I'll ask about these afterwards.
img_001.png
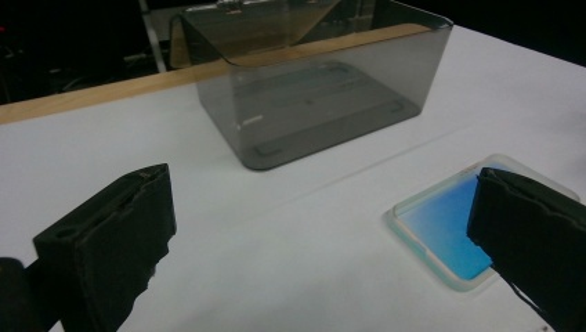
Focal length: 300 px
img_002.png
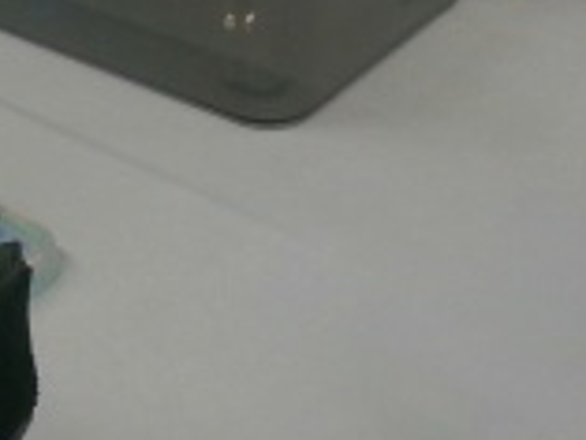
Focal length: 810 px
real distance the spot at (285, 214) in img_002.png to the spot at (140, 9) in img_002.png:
10 cm
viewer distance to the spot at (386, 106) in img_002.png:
31 cm
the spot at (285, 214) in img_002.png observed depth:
26 cm
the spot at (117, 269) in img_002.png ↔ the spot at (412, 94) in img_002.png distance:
14 cm
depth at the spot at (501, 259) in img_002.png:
24 cm
